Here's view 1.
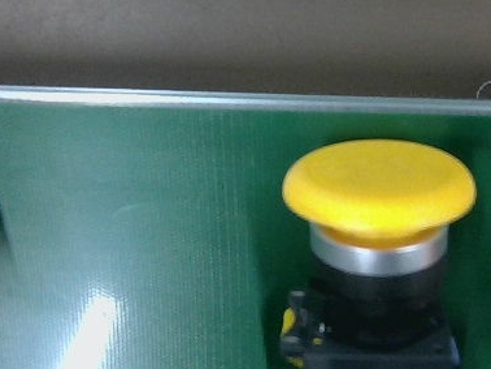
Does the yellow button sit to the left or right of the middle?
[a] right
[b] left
a

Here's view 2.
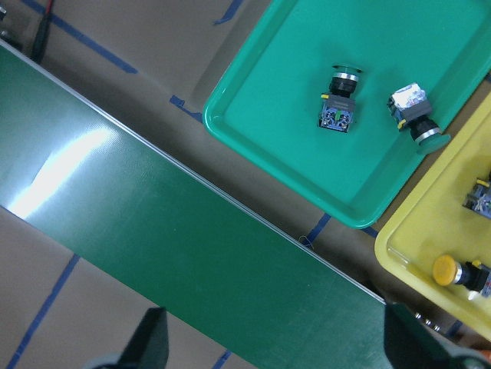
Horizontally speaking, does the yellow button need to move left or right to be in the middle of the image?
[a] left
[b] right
a

